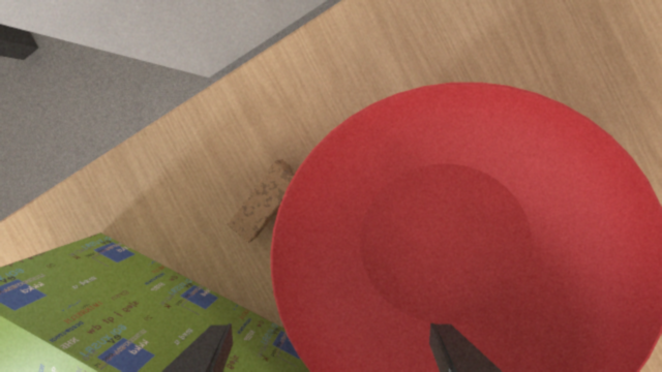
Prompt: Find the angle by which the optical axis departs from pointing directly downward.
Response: Approx. 14°

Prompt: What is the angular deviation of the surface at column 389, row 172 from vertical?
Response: Approx. 61°

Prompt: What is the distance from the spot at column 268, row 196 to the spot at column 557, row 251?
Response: Approx. 163mm

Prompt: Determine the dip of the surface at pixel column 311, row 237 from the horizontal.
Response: Approx. 45°

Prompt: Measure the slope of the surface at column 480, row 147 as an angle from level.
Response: Approx. 33°

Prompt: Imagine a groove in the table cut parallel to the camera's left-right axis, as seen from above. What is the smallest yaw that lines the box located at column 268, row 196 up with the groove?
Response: Approx. 51°

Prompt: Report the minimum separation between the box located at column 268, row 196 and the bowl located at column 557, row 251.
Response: Approx. 21mm

